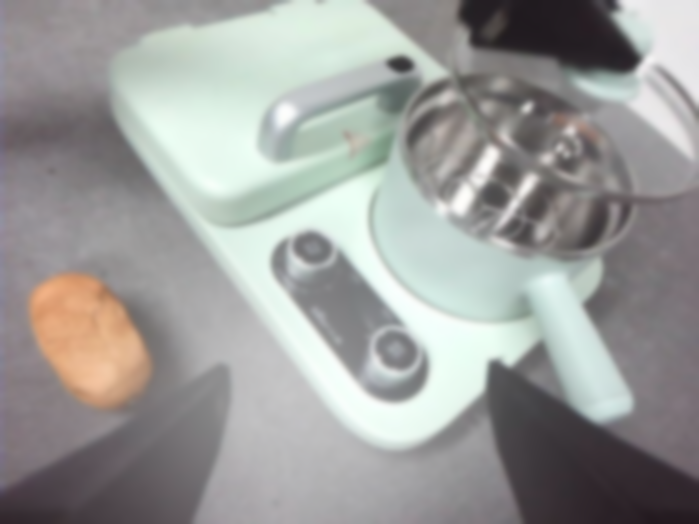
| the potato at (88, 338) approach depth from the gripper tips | 15.0 centimeters. |
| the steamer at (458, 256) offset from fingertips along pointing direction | 16.9 centimeters. |
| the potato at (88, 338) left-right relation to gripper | Left. |
